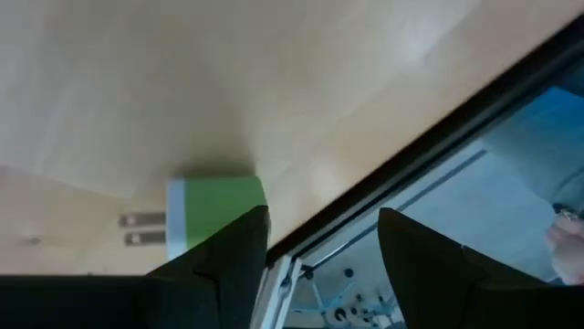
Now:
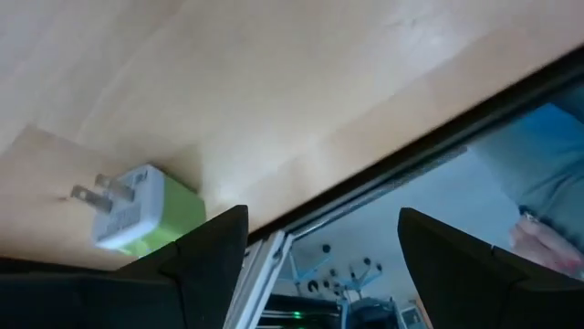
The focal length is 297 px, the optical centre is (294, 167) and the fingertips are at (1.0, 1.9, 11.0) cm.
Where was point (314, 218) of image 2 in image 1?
[321, 238]
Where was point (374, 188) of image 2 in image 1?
[382, 198]
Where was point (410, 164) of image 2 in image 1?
[416, 167]
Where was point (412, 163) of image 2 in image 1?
[419, 165]
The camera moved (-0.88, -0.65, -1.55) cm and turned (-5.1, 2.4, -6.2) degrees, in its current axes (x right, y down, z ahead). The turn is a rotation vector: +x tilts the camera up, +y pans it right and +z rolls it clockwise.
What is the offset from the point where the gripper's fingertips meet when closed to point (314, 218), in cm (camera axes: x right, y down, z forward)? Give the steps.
Same point in image 1: (321, 238)
Lens distortion: small
Without the rotation = (321, 238) rotated by (5.1, -2.4, 6.2) degrees = (302, 212)
Shift in x = 302 - 314 = -12 px
Pixels from centre = 302 - 294 = 8 px
Depth = (focal length · move right - pixels from centre · move ahead) / shift = (297 · (-0.88) - 8 · (-1.55)) / (-12) = (-261.36 - (-12.4)) / (-12) = -248.96 / (-12) = 20.7 cm
Right of the camera = (x - centre x) · depth / focal length = (314 - 294) · 20.7 / 297 = 1.4 cm
Down from the camera = (y - centre y) · depth / focal length = (218 - 167) · 20.7 / 297 = 3.6 cm
From the fingertips = (right, down, depth) - fingertips = (1.4, 3.6, 20.7) - (1.0, 1.9, 11.0) = (0.4, 1.7, 9.7) cm
Between the fingers? no
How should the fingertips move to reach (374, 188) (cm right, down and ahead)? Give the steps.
Same point in image 1: (382, 198)
Lens distortion: small
Without the rotation = (382, 198) rotated by (5.1, -2.4, 6.2) degrees = (366, 180)
Shift in x = 366 - 374 = -8 px, too small to triangulate
Depth by eye ≈ 18.9 cm
Right of the camera = (x - centre x) · depth / focal length = (374 - 294) · 18.9 / 297 = 5.1 cm
Down from the camera = (y - centre y) · depth / focal length = (188 - 167) · 18.9 / 297 = 1.3 cm
From the fingertips = (right, down, depth) - fingertips = (5.1, 1.3, 18.9) - (1.0, 1.9, 11.0) = (4.1, -0.6, 7.9) cm
Between the fingers? no
